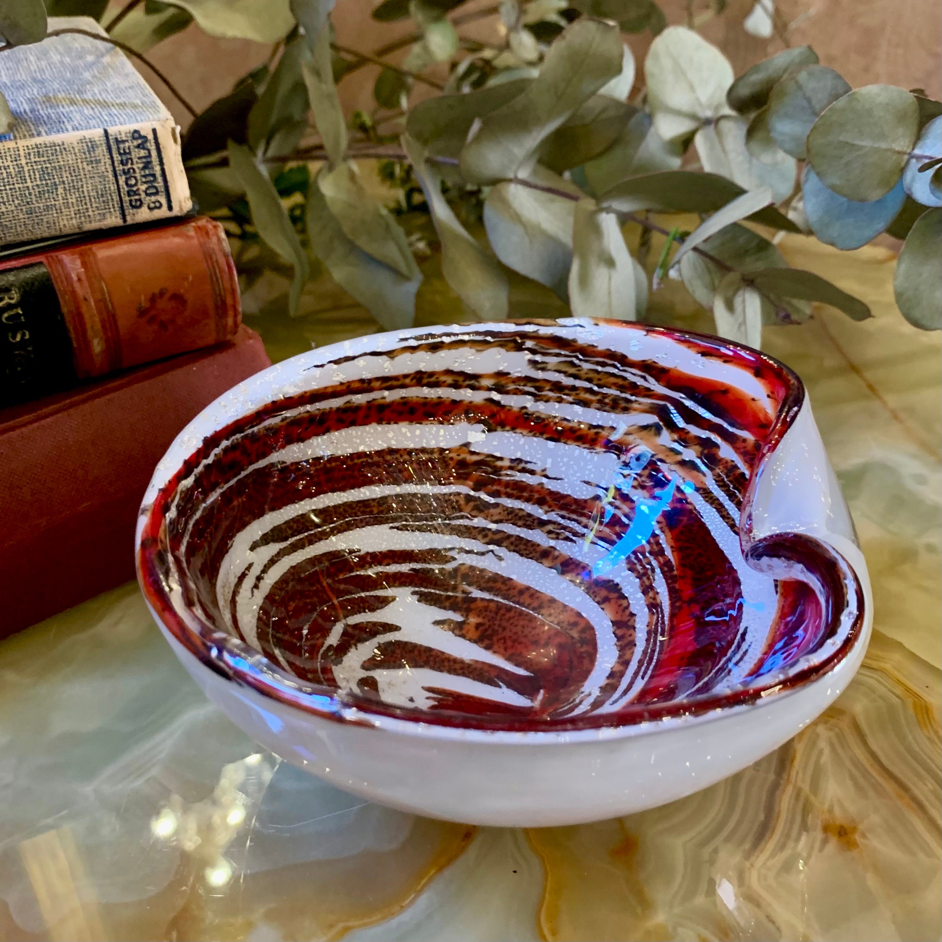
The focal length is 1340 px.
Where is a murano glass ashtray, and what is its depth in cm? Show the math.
Position in the image: (510, 568)
Endpoints: (136, 551), (866, 574)
Span in the image = sqrt((866 - 136)^2 + (574 - 551)^2) = 730 px
True span ≈ 15.9 cm
Distance = focal length * true span / span in the image = 1340 * 15.9 / 730 = 29.2 cm
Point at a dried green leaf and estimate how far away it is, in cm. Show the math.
Position in the image: (684, 197)
Endpoints: (603, 193), (797, 227)
Span in the image = sqrt((797 - 603)^2 + (227 - 193)^2) = 197 px
True span ≈ 5.2 cm
Distance = focal length * true span / span in the image = 1340 * 5.2 / 197 = 35.4 cm
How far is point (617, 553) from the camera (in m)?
0.31
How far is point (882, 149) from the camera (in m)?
0.31
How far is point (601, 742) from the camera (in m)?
0.22
